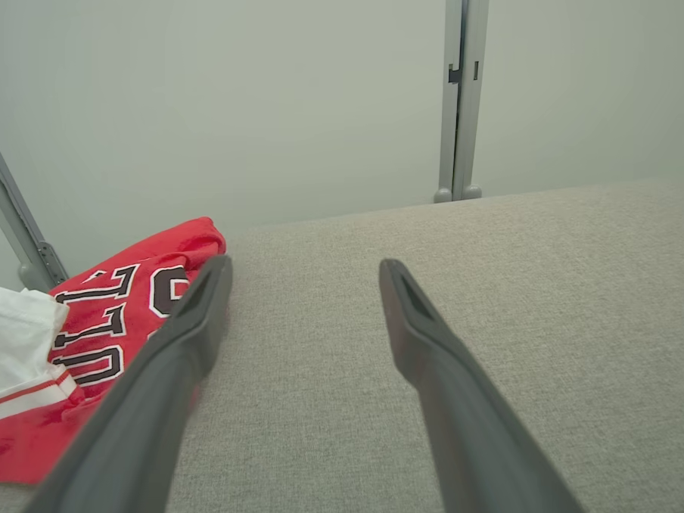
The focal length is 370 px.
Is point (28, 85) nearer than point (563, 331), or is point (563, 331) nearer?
point (563, 331)

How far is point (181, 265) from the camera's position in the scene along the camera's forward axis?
0.913ft

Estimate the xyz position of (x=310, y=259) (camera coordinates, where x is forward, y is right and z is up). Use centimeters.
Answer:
(40.3, -3.5, -0.4)

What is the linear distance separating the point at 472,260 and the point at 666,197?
292 mm

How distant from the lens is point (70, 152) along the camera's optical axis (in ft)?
2.385

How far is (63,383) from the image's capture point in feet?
0.695

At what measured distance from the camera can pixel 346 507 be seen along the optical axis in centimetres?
20.2

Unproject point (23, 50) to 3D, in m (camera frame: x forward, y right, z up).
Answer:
(0.616, -0.615, 0.403)

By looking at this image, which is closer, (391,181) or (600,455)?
(600,455)

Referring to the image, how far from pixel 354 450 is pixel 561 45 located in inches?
33.96

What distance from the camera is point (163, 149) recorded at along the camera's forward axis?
2.474 ft

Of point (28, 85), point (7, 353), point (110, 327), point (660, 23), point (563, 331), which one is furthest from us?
point (660, 23)

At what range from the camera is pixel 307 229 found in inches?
18.45

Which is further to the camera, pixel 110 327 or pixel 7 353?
pixel 110 327

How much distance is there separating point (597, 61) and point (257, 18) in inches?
26.73

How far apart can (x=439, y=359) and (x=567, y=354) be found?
244mm

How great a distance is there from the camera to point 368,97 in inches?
30.05

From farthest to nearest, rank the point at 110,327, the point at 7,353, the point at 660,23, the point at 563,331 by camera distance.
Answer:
the point at 660,23
the point at 563,331
the point at 110,327
the point at 7,353

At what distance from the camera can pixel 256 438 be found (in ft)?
0.766

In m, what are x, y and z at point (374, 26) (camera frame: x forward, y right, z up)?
(0.699, 0.062, 0.435)

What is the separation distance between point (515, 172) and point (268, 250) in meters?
0.687

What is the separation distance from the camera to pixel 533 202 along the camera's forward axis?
19.70 inches

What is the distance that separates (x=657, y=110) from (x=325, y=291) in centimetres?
92.1
